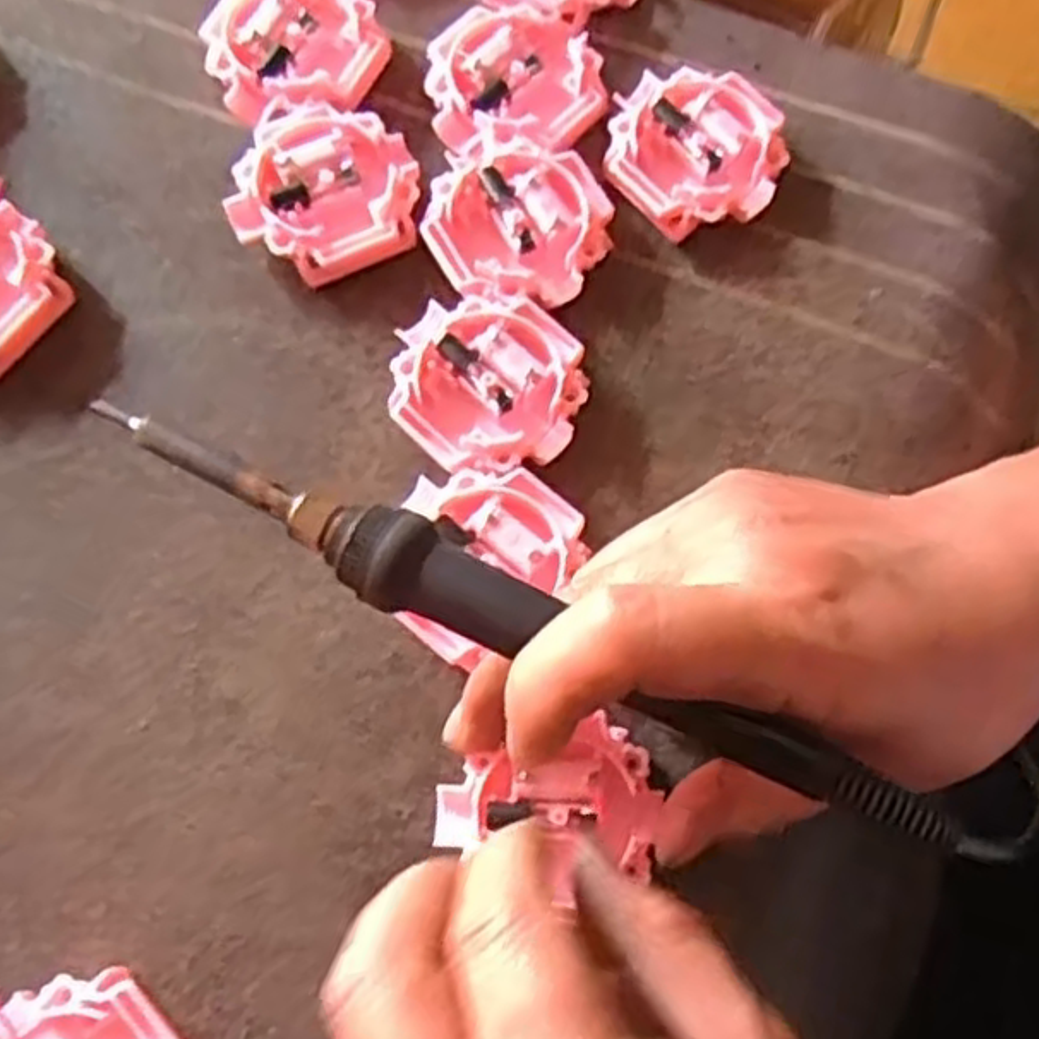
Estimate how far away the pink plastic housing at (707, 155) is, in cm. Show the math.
Edges: (605, 155), (789, 155)
True span ≈ 5.7 cm
Span in the image = 789 − 605 = 184 px
Focal length ≈ 1070 px
Distance = focal length × true span / span in the image = 1070 × 5.7 / 184 = 33.1 cm
